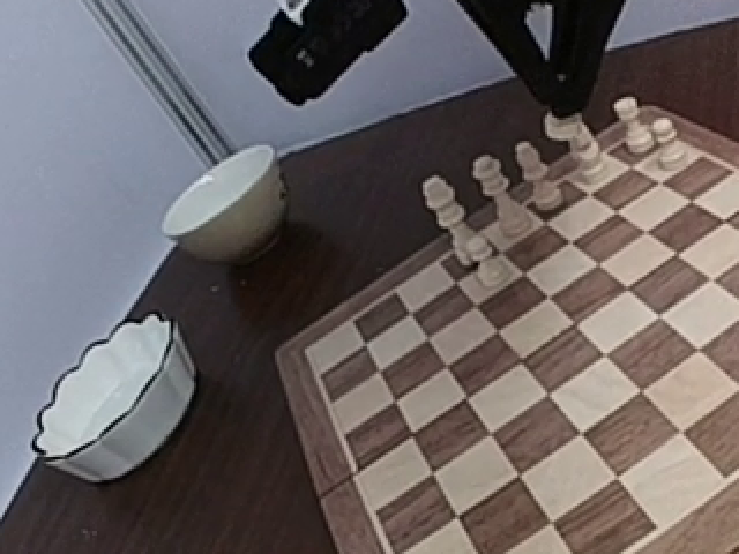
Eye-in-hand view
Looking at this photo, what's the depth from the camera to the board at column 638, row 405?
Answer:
11.7 inches
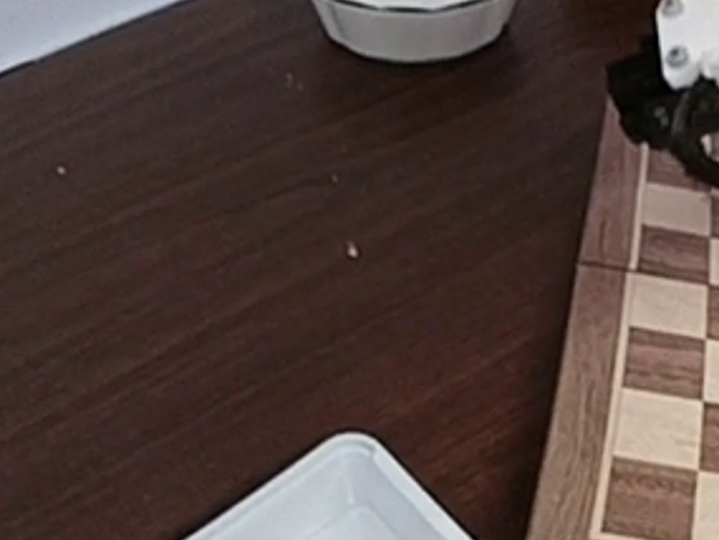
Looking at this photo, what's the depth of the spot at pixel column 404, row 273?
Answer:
14.8 inches
